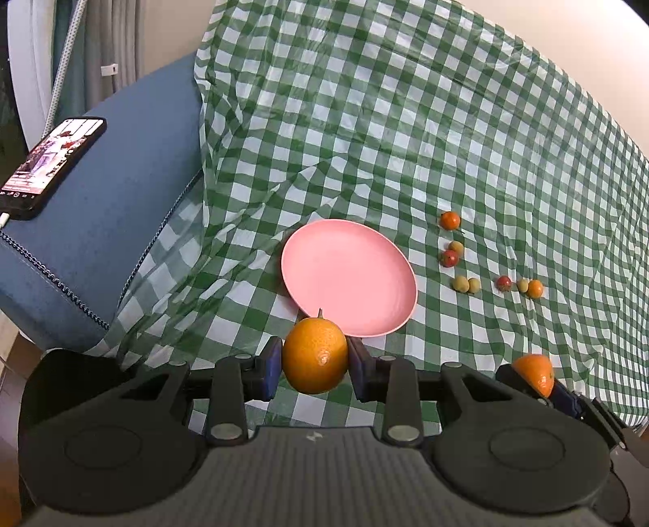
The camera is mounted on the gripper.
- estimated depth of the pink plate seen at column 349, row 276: 0.43 metres
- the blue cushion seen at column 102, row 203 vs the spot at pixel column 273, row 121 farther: the spot at pixel column 273, row 121
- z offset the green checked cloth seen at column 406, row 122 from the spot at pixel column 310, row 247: 0.15 metres
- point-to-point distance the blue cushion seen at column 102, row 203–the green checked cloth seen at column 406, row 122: 0.59 metres
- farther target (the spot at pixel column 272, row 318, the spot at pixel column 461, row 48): the spot at pixel column 461, row 48
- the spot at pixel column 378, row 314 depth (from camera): 0.40 metres
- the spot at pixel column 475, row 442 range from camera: 0.05 metres
